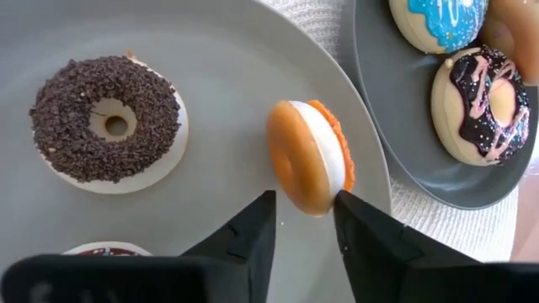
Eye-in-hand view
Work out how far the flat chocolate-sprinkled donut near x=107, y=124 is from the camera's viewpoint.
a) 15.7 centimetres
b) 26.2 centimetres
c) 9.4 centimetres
c) 9.4 centimetres
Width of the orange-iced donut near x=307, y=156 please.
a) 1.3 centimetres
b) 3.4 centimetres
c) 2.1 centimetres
b) 3.4 centimetres
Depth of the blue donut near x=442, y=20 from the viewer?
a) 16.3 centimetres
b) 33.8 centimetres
a) 16.3 centimetres
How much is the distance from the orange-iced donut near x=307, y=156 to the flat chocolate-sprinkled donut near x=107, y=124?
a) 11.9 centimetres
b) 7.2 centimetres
b) 7.2 centimetres
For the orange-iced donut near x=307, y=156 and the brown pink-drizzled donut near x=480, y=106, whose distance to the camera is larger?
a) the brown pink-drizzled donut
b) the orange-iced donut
a) the brown pink-drizzled donut
